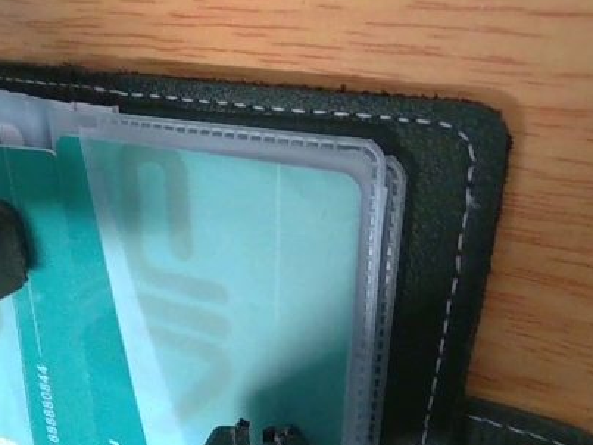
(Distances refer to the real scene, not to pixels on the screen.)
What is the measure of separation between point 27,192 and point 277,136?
2.04 inches

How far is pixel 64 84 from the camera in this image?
0.096 m

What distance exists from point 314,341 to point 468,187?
0.031 meters

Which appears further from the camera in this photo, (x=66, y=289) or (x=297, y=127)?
(x=66, y=289)

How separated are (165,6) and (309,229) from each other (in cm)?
4.0

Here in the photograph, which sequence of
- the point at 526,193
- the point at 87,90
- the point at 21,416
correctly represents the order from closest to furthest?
the point at 526,193 → the point at 87,90 → the point at 21,416

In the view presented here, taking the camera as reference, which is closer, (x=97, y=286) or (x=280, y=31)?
(x=280, y=31)

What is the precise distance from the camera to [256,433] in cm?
9.5

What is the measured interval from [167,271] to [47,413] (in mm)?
53

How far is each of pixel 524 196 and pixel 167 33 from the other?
0.056 metres

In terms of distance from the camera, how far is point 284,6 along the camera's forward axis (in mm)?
79

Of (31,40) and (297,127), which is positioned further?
(31,40)

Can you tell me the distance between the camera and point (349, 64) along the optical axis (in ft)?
0.253

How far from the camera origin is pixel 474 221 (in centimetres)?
7.4

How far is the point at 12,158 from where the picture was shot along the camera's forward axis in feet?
0.333

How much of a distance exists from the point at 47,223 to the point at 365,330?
0.198 ft

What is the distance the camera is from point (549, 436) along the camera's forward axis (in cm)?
7.9

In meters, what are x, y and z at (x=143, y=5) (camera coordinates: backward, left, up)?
(-0.089, 0.023, 0.033)

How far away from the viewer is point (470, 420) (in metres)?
0.083

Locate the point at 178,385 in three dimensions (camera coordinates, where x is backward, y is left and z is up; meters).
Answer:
(-0.100, 0.021, -0.029)

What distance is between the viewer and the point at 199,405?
99 millimetres

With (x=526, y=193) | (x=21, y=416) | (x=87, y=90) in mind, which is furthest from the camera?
(x=21, y=416)

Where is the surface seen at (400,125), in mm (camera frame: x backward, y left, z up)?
(-74, -13, 12)
